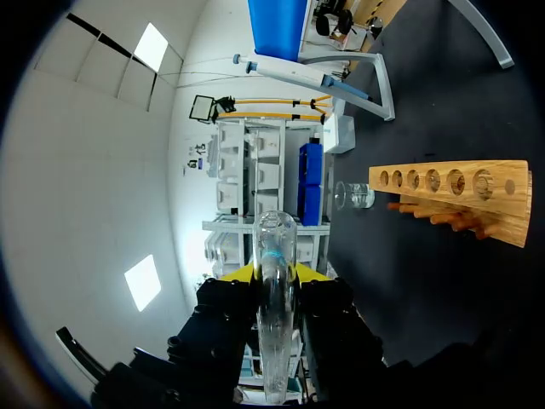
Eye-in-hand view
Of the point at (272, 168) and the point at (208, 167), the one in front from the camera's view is the point at (272, 168).
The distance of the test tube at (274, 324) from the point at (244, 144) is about 6.3ft.
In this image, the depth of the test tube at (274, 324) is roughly 0.3ft.
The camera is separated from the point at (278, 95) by 7.2ft.
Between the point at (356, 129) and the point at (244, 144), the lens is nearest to the point at (356, 129).
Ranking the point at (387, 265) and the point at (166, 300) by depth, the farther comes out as the point at (166, 300).
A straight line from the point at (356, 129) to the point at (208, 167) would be 7.3ft long.
